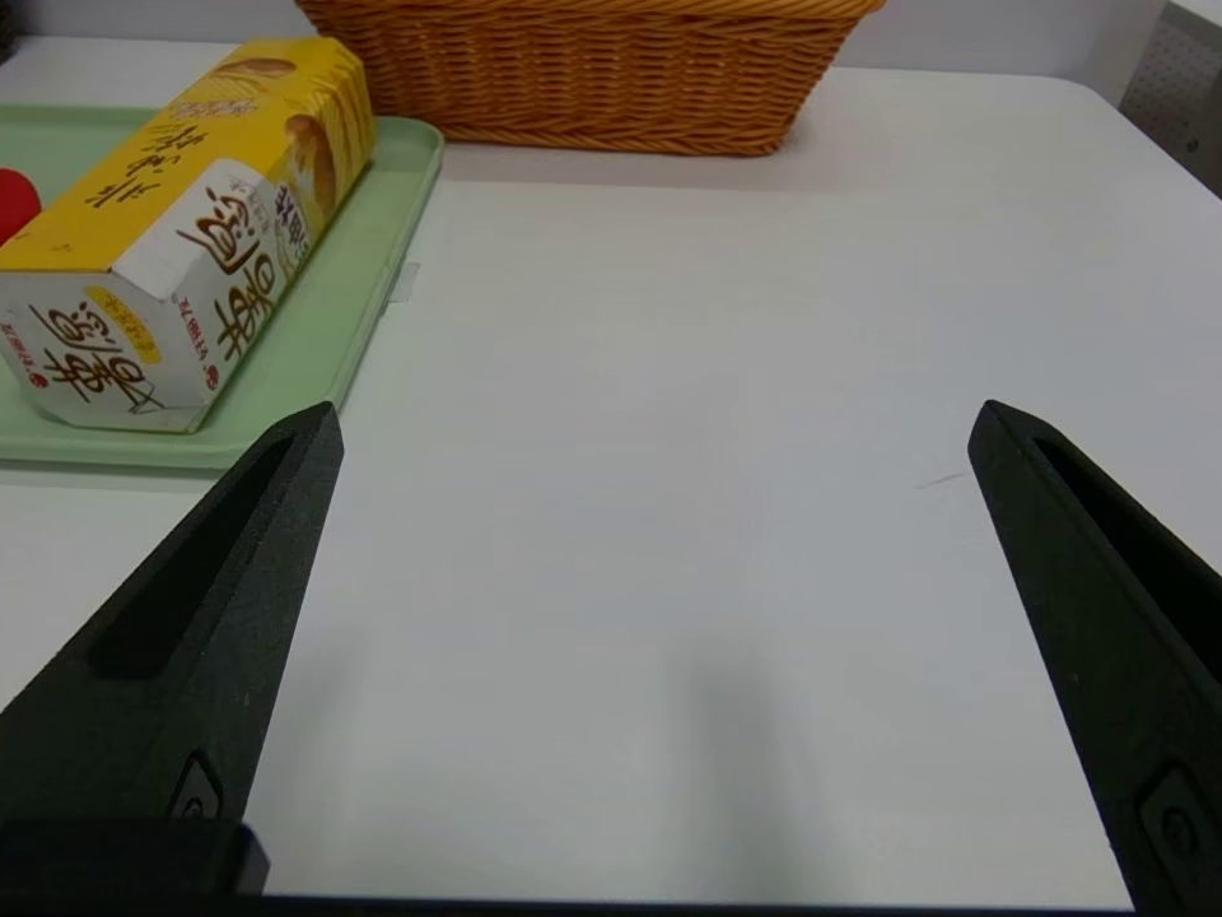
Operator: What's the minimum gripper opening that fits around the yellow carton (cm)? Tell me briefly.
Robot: roughly 7.4 cm
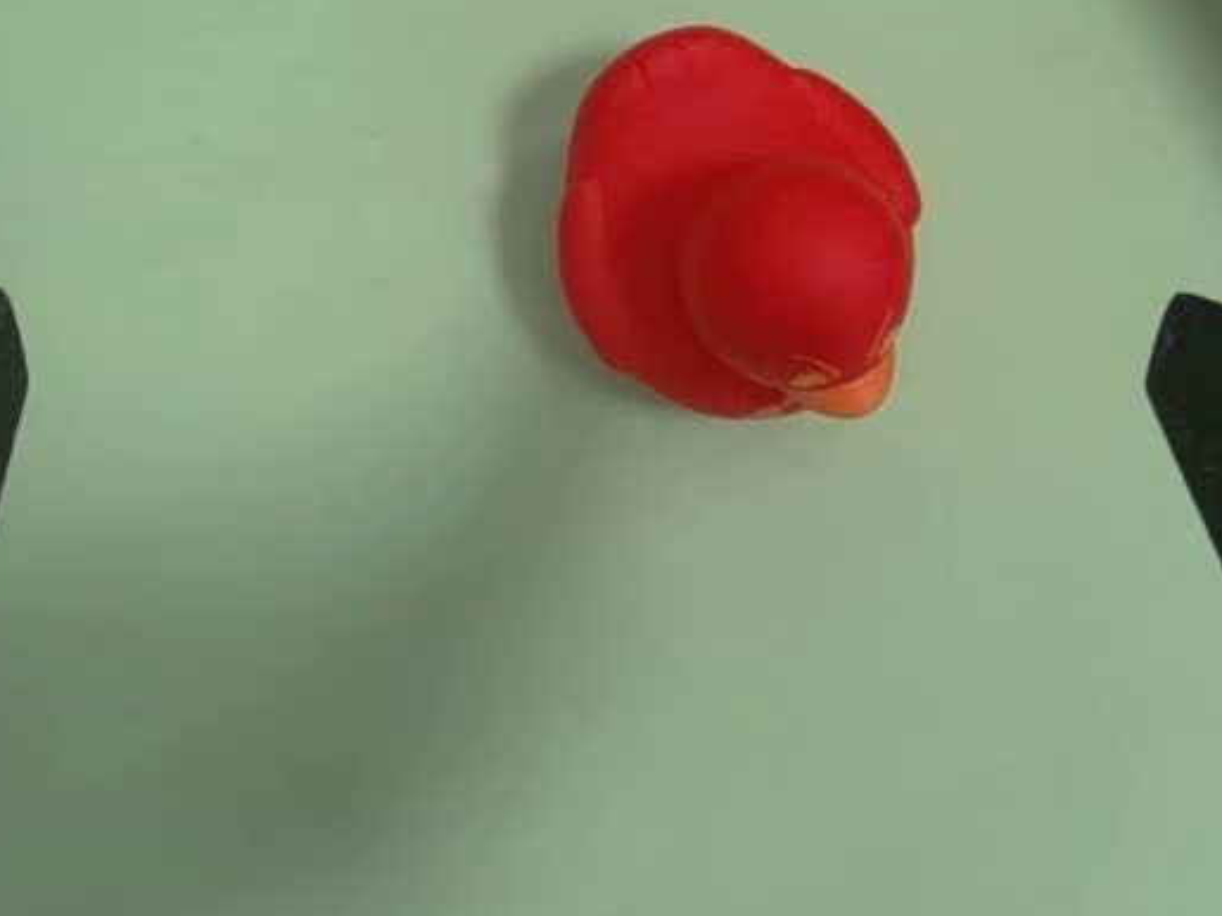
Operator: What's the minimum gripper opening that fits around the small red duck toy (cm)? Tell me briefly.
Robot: roughly 4.5 cm
